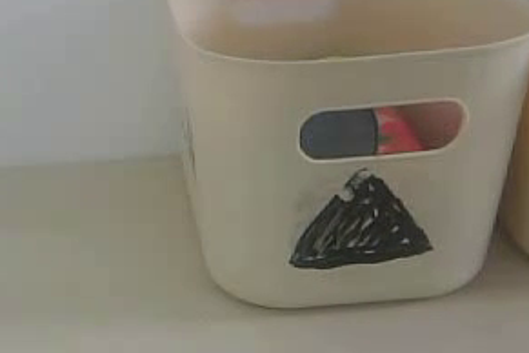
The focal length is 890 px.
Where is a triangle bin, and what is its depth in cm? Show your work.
Location: (359, 164)
Endpoints: (185, 137), (519, 109)
Size in the image = sqrt((519 - 185)^2 + (137 - 109)^2) = 335 px
Actual size: about 15.8 cm
Depth = focal length * actual size / size in the image = 890 * 15.8 / 335 = 42.0 cm
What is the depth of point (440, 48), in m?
0.54
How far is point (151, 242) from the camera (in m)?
0.55
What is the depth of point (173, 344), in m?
0.45
